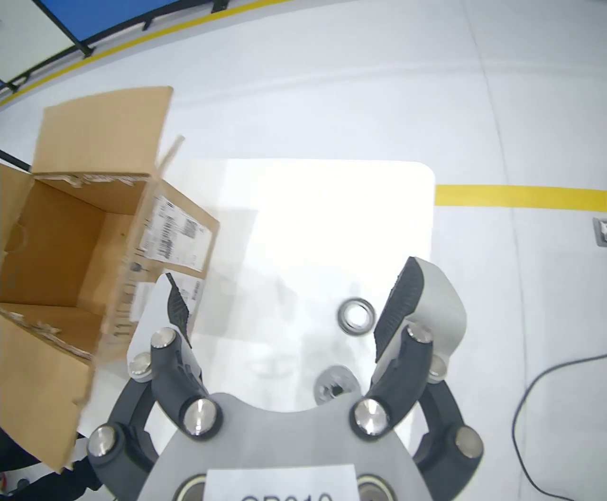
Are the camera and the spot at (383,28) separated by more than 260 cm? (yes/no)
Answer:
No.
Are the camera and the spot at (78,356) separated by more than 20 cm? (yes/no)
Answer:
Yes.
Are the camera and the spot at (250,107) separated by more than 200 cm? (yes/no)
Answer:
No.
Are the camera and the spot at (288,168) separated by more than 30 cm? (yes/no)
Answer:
Yes.
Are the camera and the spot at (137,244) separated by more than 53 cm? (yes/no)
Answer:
No.
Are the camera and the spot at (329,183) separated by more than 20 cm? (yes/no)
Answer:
Yes.
